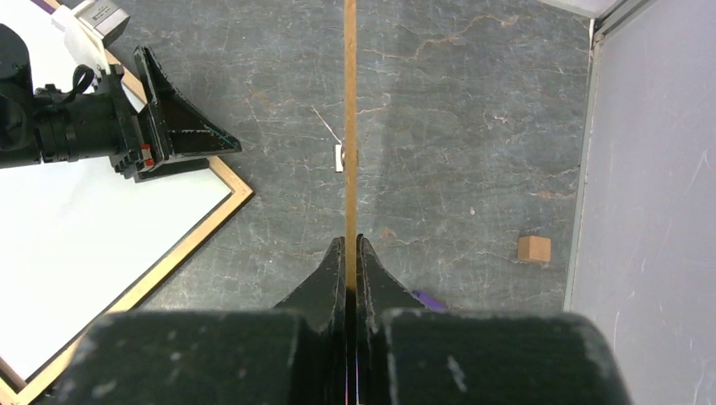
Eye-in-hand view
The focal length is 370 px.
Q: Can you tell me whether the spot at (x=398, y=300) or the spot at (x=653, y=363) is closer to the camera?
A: the spot at (x=398, y=300)
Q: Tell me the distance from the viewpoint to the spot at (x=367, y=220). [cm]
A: 48.1cm
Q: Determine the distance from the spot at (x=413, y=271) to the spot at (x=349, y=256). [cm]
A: 37.4cm
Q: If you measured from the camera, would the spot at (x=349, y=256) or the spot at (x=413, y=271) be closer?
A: the spot at (x=349, y=256)
